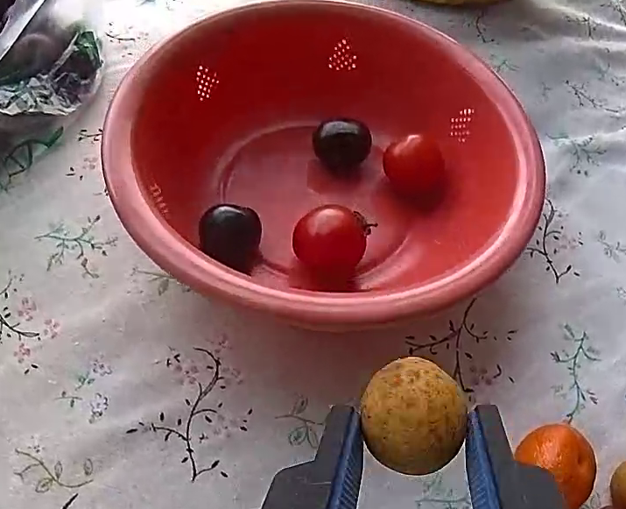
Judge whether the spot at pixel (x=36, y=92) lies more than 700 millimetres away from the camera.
No
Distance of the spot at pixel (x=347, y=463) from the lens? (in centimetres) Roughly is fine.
10 centimetres
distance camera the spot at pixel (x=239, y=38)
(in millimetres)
275 millimetres
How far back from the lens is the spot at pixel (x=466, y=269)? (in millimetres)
194 millimetres
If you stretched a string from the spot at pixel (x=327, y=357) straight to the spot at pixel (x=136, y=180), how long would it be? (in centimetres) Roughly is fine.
11 centimetres
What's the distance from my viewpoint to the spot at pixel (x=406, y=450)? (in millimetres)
109 millimetres
